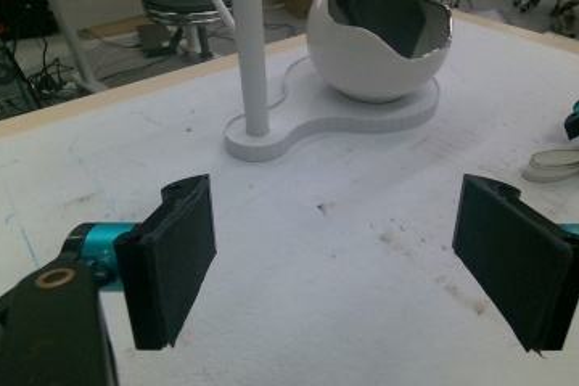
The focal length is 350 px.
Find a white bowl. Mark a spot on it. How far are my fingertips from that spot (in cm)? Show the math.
Where the fingertips would meet: at (334, 216), depth ~ 11.4 cm
White bowl: at (373, 76), depth ~ 30.1 cm
Ahead = object depth - fingertip depth = 30.1 - 11.4 = 18.7 cm
Right of the fingertips ~ 5.0 cm
Down from the fingertips ~ -10.8 cm
Straight-line distance = sqrt(ahead**2 + right**2 + down**2) = sqrt(18.7**2 + 5.0**2 + (-10.8)**2) = 22.2 cm
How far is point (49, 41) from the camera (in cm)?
204.6
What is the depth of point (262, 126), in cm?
29.9
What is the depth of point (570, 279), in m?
0.068
